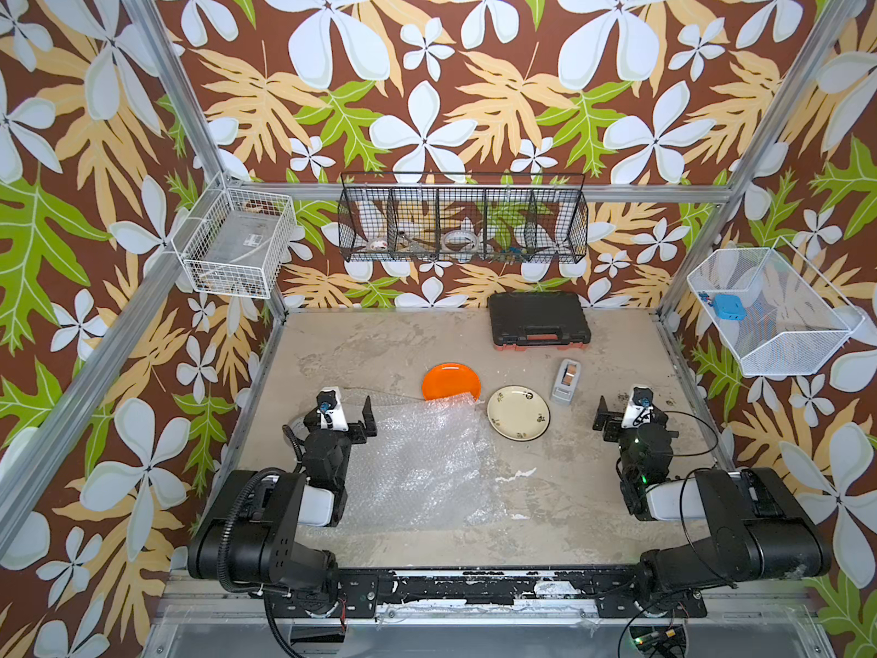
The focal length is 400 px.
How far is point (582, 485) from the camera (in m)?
0.90
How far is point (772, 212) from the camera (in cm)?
85.0
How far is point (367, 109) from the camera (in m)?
0.82
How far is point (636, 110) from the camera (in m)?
0.83
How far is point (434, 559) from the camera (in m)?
0.80
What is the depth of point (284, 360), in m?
1.12
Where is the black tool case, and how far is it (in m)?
(519, 320), 1.176 m
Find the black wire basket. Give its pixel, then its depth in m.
(392, 217), 0.982 m
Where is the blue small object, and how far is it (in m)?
(731, 306), 0.874 m
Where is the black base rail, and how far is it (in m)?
(362, 595), 0.752 m
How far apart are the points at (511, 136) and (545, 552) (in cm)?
87.2
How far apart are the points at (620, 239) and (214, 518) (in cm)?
107.0
